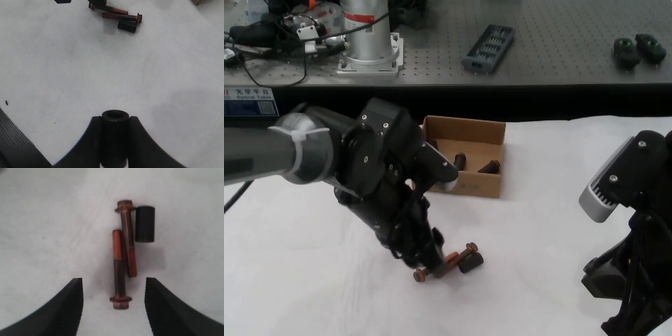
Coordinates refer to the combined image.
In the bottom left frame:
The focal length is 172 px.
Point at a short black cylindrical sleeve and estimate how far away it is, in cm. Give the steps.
Position in the image: (145, 224)
Opposite edges: (144, 242), (145, 205)
Size in pixels = √((145 - 144)² + (242 - 205)²) = 37 px
True size ≈ 3.3 cm
Depth = focal length · true size / size in pixels = 172 · 3.3 / 37 = 15.3 cm
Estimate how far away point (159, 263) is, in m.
0.172
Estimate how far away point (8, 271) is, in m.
0.164
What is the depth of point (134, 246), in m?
0.162
